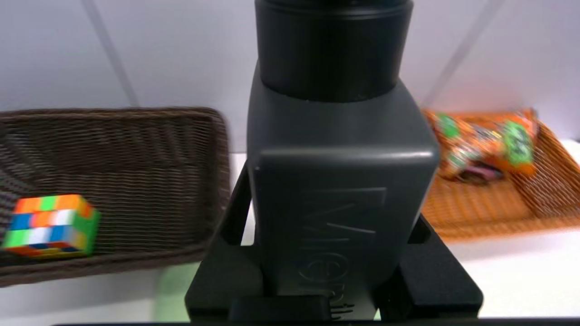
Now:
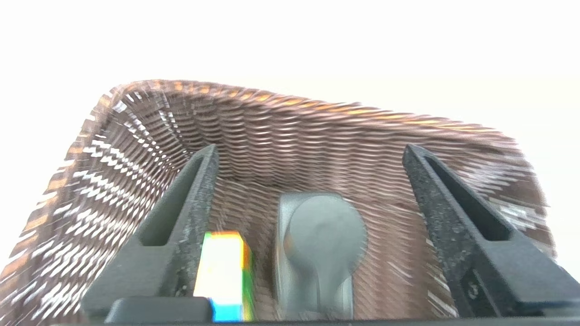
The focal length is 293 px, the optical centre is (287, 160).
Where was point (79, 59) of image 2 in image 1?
out of view
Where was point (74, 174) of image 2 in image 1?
out of view
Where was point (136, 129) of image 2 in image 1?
out of view
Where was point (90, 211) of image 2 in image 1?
out of view
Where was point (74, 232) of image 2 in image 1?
out of view
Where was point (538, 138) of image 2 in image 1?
hidden
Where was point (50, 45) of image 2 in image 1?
out of view
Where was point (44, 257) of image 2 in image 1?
out of view
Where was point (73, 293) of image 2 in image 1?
out of view
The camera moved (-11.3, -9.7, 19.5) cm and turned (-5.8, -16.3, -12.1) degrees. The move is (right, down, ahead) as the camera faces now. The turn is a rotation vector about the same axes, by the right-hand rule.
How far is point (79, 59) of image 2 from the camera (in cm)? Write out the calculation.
In image 1: out of view, so can't triangulate
Estimated depth ≈ 38.6 cm
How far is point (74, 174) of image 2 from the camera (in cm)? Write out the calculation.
In image 1: out of view, so can't triangulate
Estimated depth ≈ 19.1 cm
